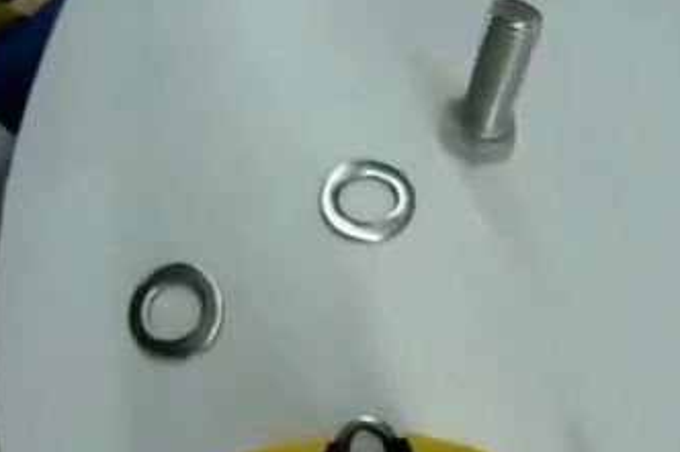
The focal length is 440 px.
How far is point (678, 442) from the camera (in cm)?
11.6
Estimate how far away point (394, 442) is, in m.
0.121
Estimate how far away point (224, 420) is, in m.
0.126
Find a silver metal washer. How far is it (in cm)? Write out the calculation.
Position in the image: (381, 230)
Endpoints: (320, 201), (412, 201)
Size in the image = 412 − 320 = 92 px
Actual size ≈ 3.5 cm
Depth = focal length × actual size ÷ size in the image = 440 × 3.5 ÷ 92 = 16.7 cm
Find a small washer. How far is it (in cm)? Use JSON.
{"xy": [181, 273], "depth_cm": 14.9}
